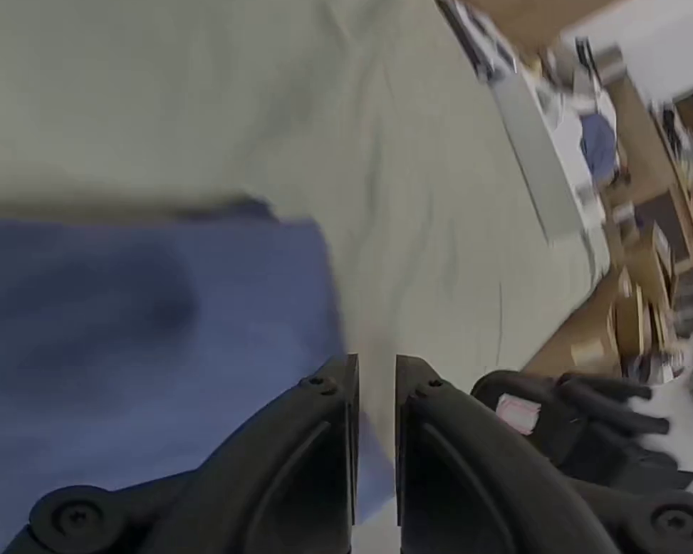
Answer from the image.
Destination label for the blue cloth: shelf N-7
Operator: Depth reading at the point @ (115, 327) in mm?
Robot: 163
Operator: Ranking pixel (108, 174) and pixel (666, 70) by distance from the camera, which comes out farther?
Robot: pixel (666, 70)
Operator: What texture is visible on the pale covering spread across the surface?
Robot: The pale covering shows soft wrinkles and creases.
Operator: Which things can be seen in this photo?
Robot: The photo shows a blue cloth, a pale fabric covering, a white box-like object, brown cardboard boxes and black gripper parts.
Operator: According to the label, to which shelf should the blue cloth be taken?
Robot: Shelf N-7
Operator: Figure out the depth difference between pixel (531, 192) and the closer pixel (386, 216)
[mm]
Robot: 249
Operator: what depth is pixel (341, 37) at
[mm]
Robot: 337
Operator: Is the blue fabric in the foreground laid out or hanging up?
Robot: It is laid out on the surface.
